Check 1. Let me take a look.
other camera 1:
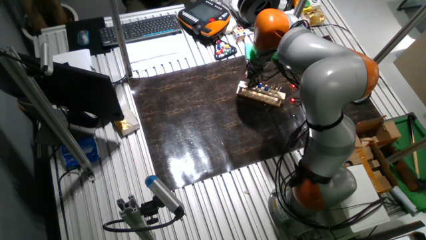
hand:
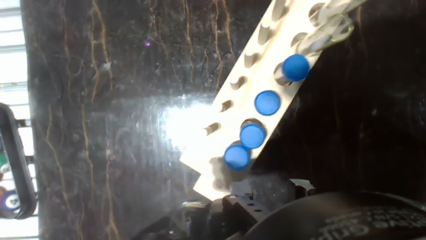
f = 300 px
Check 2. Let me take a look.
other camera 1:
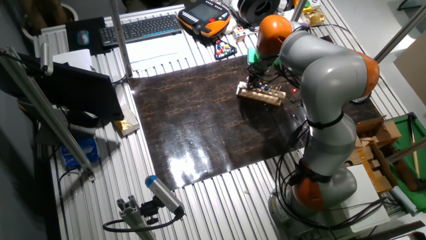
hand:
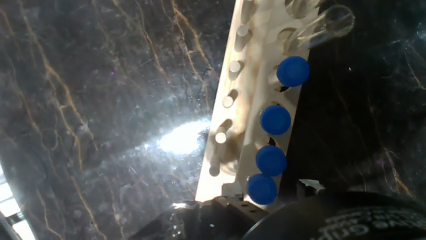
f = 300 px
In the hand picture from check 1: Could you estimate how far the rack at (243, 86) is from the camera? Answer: The rack at (243, 86) is at a depth of 334 mm.
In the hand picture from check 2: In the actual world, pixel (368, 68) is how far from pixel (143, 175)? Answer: The segment joining pixel (368, 68) and pixel (143, 175) has a length of 264 mm.
